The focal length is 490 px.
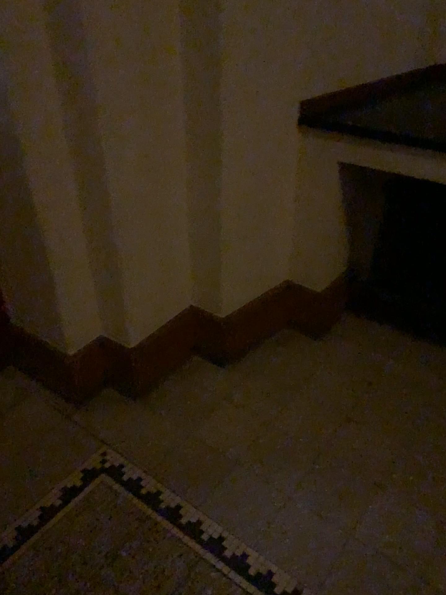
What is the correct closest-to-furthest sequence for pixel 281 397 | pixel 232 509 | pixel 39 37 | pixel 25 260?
pixel 39 37, pixel 232 509, pixel 25 260, pixel 281 397

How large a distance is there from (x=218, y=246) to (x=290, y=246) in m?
0.41

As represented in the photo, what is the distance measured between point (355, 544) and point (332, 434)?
15.2 inches

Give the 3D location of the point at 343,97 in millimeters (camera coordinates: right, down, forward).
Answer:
(460, -731, 1855)

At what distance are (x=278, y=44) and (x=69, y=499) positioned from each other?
1.54 m

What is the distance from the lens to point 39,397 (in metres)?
1.85

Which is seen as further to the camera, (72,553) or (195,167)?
(195,167)

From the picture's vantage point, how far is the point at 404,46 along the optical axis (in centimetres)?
202

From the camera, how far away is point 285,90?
5.38 feet

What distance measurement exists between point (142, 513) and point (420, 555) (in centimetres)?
79

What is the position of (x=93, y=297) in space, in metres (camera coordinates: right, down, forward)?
(-0.45, 0.02, 1.69)

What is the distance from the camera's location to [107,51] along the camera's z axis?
125cm

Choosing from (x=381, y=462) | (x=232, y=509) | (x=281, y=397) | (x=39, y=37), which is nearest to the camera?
(x=39, y=37)

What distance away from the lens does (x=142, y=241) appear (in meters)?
1.62

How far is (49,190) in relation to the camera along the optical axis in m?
1.43

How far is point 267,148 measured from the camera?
1.70 metres

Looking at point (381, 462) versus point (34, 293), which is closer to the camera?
point (381, 462)

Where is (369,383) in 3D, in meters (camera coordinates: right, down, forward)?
(0.57, 0.36, 1.91)

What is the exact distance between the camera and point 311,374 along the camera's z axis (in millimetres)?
1953

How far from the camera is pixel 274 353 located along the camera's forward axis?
2061mm

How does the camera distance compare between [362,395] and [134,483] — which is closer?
[134,483]

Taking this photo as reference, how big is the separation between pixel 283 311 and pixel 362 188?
617 mm

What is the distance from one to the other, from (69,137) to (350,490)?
1.36m
